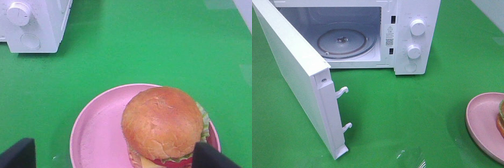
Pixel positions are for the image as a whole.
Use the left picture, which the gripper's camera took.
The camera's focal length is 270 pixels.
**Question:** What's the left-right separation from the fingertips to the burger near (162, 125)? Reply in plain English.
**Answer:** It comes to 56 mm to the right.

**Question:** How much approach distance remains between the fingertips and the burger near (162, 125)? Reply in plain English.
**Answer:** 170 mm or so.

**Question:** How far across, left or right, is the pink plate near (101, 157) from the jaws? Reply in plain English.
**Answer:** 17 mm to the left, approximately.

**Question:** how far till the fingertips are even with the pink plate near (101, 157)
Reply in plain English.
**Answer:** 223 mm ahead.

